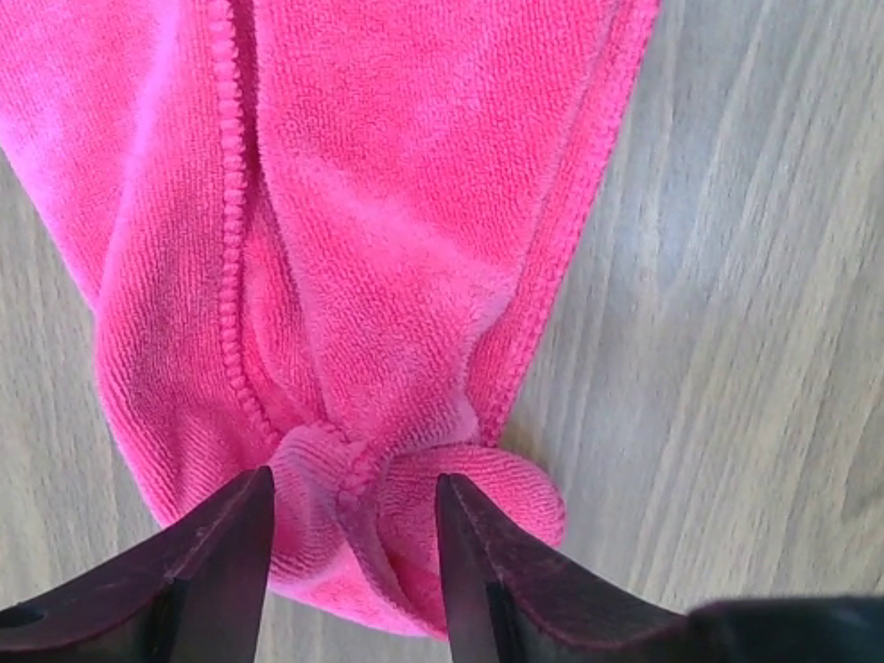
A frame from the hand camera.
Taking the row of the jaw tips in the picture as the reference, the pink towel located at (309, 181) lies above it.
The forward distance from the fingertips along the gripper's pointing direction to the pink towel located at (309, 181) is 54 millimeters.
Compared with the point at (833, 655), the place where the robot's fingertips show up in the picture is higher.
